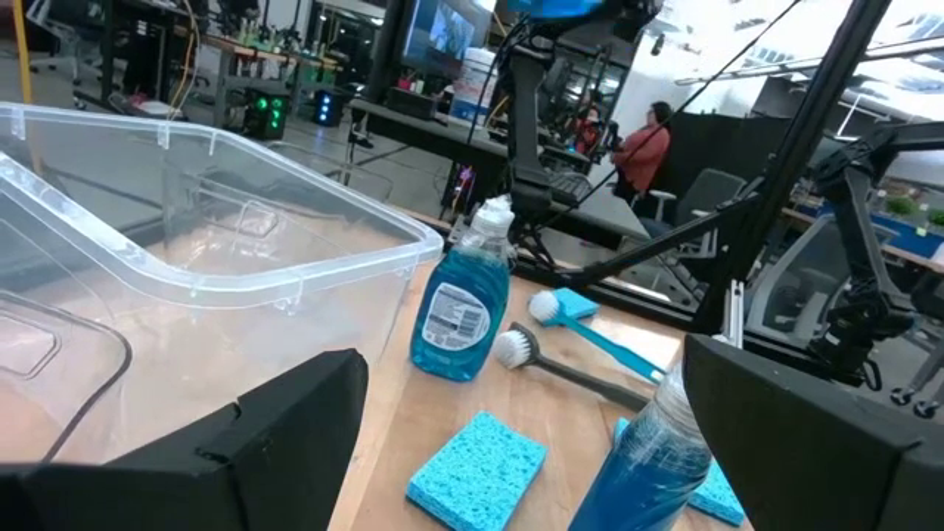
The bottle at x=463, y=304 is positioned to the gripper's left.
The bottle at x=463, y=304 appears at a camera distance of 408 mm.
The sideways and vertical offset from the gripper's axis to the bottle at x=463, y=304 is 21 mm to the left and 111 mm down.
